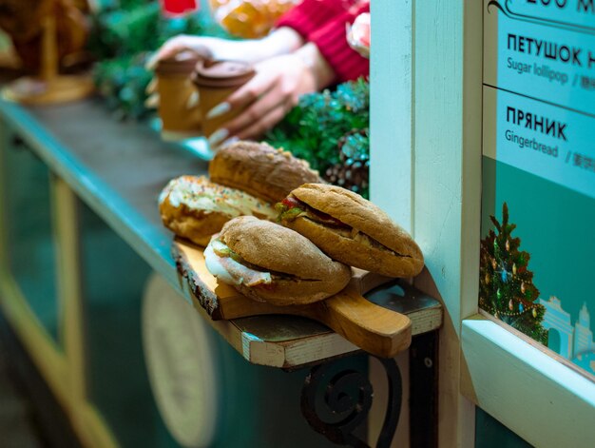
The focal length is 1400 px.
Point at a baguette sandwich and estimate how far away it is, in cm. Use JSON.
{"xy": [273, 263], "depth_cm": 135.6}
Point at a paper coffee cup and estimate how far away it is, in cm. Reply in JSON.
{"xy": [178, 97], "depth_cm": 197.0}
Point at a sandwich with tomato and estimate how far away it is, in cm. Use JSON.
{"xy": [351, 229], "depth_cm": 139.5}
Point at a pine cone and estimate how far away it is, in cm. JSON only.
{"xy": [352, 163], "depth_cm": 164.3}
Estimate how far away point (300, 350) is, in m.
1.391
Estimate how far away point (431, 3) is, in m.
1.411
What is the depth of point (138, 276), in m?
2.094
